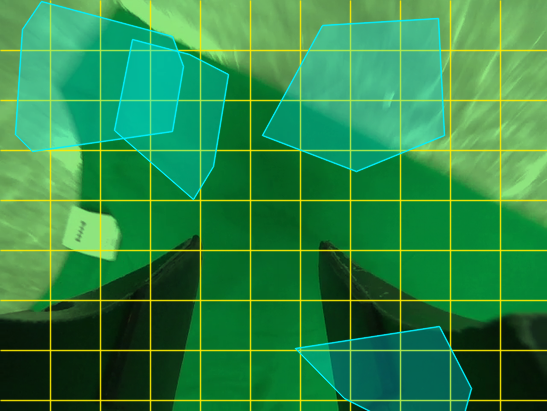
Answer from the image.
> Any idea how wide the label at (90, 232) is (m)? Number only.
0.035
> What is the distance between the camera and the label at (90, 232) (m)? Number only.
0.219
